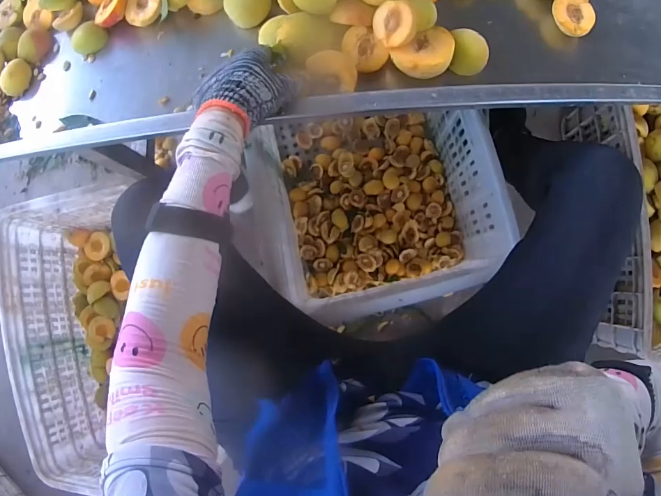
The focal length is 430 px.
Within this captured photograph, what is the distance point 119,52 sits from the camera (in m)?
0.489

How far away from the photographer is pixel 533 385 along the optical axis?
131mm

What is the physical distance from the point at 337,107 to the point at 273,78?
0.245ft

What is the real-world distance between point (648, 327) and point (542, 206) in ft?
1.066

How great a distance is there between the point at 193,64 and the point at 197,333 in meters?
0.349

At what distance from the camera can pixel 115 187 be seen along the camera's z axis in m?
0.612

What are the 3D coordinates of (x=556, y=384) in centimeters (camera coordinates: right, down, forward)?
(7.7, 4.9, 12.7)

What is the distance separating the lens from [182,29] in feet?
1.620

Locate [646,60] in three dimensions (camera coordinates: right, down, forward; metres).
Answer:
(0.468, -0.253, 0.452)

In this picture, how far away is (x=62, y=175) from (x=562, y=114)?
122.3 cm

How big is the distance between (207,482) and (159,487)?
0.104ft

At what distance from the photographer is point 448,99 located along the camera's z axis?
40.5 cm

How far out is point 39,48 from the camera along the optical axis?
0.496 m

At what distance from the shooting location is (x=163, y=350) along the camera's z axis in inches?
10.89

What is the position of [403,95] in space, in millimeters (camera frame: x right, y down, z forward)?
(74, -152, 407)

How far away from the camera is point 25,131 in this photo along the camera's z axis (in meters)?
0.491

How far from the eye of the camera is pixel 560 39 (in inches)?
18.52
